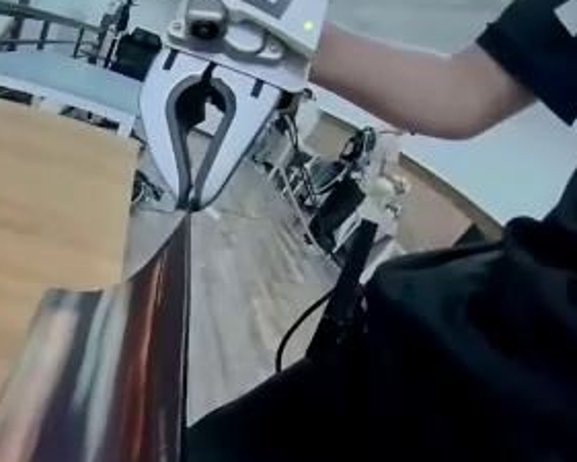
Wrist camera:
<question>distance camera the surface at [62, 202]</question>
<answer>0.38 metres</answer>
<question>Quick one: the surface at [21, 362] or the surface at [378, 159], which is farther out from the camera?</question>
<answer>the surface at [378, 159]</answer>
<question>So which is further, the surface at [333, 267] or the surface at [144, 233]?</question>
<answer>the surface at [333, 267]</answer>
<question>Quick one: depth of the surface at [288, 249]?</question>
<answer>3.04 metres</answer>
